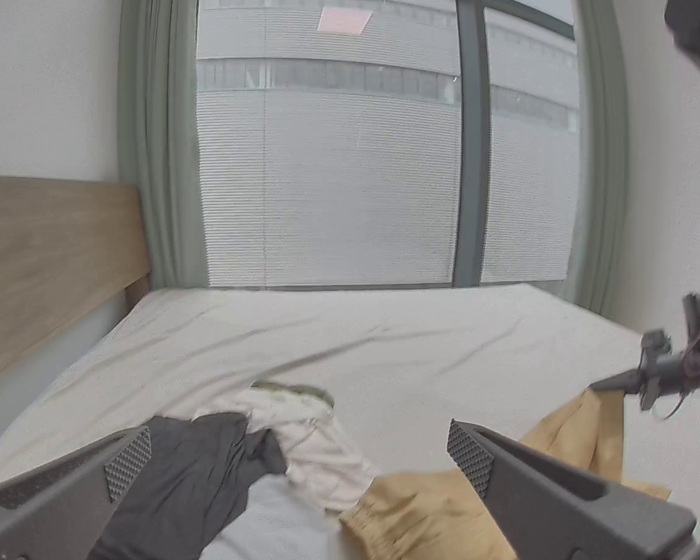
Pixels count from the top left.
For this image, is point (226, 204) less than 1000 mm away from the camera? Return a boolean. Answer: false
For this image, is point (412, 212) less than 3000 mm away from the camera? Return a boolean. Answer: true
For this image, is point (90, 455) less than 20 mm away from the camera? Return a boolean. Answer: false
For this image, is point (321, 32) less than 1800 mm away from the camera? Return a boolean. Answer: true
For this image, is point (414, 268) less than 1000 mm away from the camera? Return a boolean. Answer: false
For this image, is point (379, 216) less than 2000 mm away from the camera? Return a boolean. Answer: true
